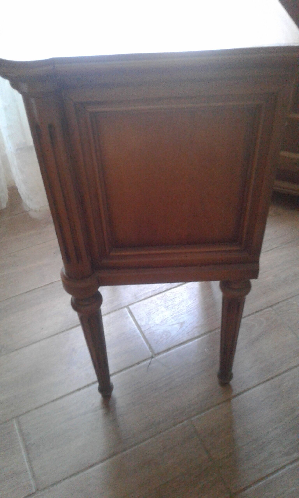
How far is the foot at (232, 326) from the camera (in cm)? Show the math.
Edge pixels: (228, 280), (226, 384)
True size ≈ 18.1 cm
Size in pixels = sqrt((228 - 226)^2 + (384 - 280)^2) = 104 px
Focal length ≈ 420 px
Distance from the camera = focal length * true size / size in pixels = 420 * 18.1 / 104 = 73.1 cm
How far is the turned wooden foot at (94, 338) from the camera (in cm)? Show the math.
Edge pixels: (85, 297), (107, 397)
True size ≈ 17.7 cm
Size in pixels = sqrt((107 - 85)^2 + (397 - 297)^2) = 102 px
Distance from the camera = focal length * true size / size in pixels = 420 * 17.7 / 102 = 72.9 cm
